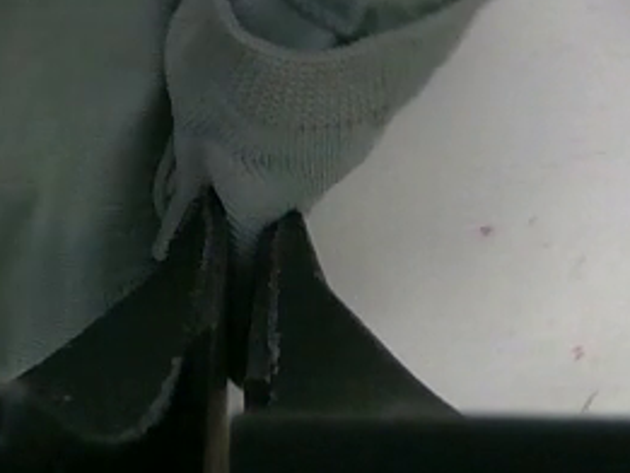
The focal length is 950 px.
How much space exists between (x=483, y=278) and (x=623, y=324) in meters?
0.044

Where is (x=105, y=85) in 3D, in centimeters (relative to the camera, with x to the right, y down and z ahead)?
(-3.1, -2.2, 13.6)

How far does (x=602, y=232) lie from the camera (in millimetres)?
212

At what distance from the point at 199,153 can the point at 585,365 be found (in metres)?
0.122

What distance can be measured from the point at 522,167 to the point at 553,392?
0.055 metres

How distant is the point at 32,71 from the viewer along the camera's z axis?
134 mm

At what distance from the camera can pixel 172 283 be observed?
0.354ft

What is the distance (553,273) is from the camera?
0.209 m

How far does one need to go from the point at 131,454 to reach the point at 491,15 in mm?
152

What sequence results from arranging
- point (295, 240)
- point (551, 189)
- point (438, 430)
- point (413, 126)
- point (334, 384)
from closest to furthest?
1. point (438, 430)
2. point (334, 384)
3. point (295, 240)
4. point (413, 126)
5. point (551, 189)

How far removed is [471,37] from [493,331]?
0.210 feet

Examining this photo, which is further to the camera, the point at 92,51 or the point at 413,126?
the point at 413,126

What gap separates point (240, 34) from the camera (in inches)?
5.10

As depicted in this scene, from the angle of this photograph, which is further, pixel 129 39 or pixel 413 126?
pixel 413 126

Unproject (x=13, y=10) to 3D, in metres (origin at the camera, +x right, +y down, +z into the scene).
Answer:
(-0.043, -0.032, 0.132)

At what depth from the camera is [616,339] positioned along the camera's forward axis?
0.733 ft

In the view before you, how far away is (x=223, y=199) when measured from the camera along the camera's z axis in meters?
0.139

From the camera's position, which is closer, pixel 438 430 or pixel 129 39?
pixel 438 430

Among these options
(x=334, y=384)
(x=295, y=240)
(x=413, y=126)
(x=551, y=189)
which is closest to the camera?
(x=334, y=384)

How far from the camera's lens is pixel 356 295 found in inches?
7.37

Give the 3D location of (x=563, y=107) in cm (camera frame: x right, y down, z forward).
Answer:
(5.2, -2.7, 19.7)

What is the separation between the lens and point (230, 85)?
0.434ft
